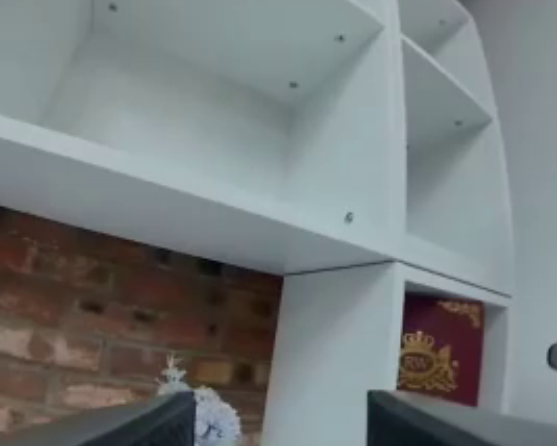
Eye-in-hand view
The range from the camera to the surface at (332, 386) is 320 millimetres.
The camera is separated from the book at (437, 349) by 325 millimetres.
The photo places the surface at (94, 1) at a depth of 376 millimetres.
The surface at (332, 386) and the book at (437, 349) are 129 millimetres apart.
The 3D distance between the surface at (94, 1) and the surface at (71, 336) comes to 496 millimetres.
